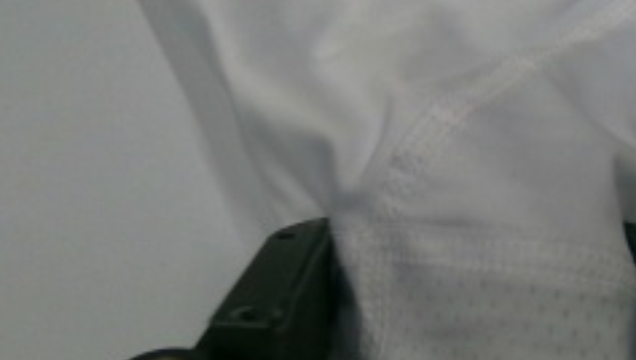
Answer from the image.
(1) If you stretched a string from the garment located at [546, 60] straight to the point at [521, 20], how long would it be (centimetres)? Just the number.
Solution: 1.3
(2) Kindly provide the distance between the point at [454, 216] and the point at [470, 229]. Answer in centimetres. Just the number.
Solution: 0.3
(3) Who's closer to the camera, the garment located at [546, 60] or the point at [12, 167]?
Solution: garment located at [546, 60]
(4) Which object, the point at [562, 334] or the point at [521, 20], has more distance to the camera?
Solution: point at [521, 20]
(5) depth from camera for the point at [554, 100]
Answer in centimetres. Just the number.
Solution: 9.1
(6) How far back from the lens is the point at [497, 261] (centimetres)? Just the number.
Solution: 7.5
